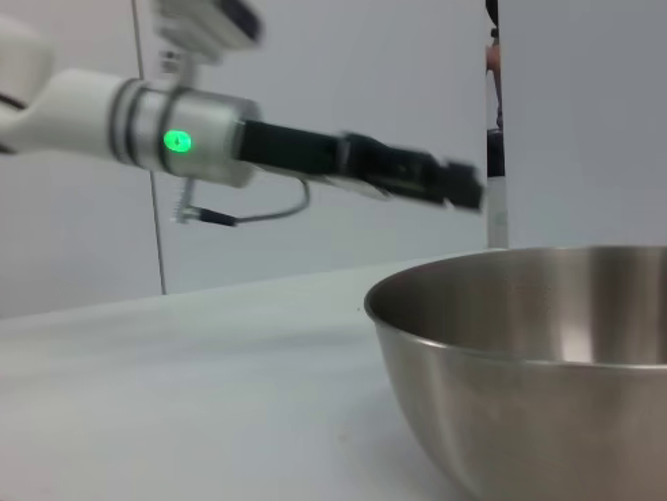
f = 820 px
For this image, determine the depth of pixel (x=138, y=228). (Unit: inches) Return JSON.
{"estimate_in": 32.8}
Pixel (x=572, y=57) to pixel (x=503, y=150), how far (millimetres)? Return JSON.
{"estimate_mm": 191}
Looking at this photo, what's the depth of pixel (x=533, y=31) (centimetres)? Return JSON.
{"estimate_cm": 90.0}
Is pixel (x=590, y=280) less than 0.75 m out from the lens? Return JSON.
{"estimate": true}
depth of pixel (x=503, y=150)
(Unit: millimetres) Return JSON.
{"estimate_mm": 1020}
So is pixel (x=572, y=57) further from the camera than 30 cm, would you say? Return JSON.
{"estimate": true}
